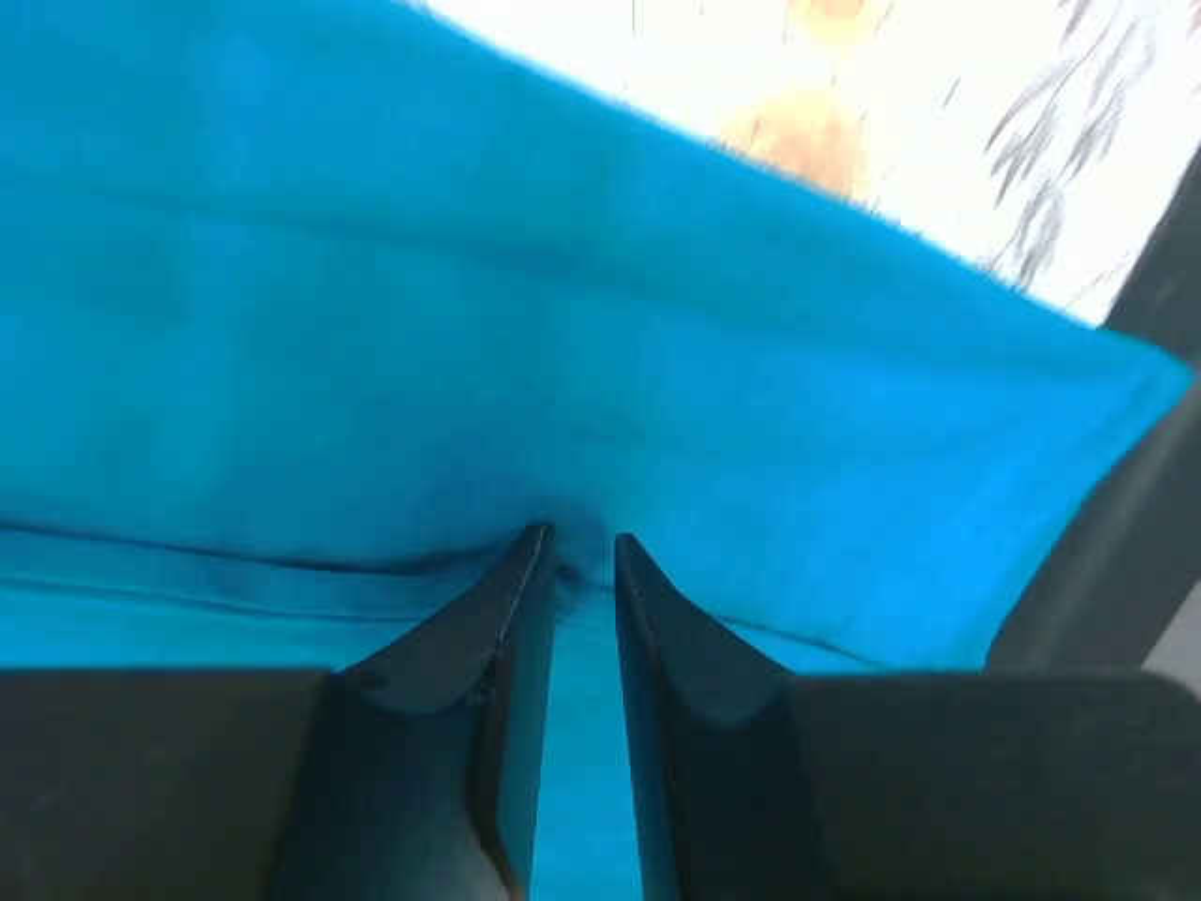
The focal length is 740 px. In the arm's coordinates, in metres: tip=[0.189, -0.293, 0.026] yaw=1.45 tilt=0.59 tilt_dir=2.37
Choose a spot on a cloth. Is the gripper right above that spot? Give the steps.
Cloth: at (364, 301)
Spot straight below the gripper: (563, 525)
Offset right in the picture ≈ -0.034 m
Offset up in the picture ≈ 0.050 m
Picture right, in the arm's axes = (cos(yaw), sin(yaw)) = (cos(1.45), sin(1.45)) = (0.121, 0.993)
Picture up, in the arm's axes = (-sin(yaw), cos(yaw)) = (-0.993, 0.121)
Move = offset right * picture right + offset up * picture up = -0.034 * (0.121, 0.993) + 0.050 * (-0.993, 0.121) = (-0.054, -0.028) m
New position = tip + move = (0.189, -0.293) + (-0.054, -0.028) = (0.135, -0.321) m
Length of the move = sqrt((-0.054)^2 + (-0.028)^2) = 0.061 m
Lined up (within 0.02 m)? 0.061 >= 0.02, so no
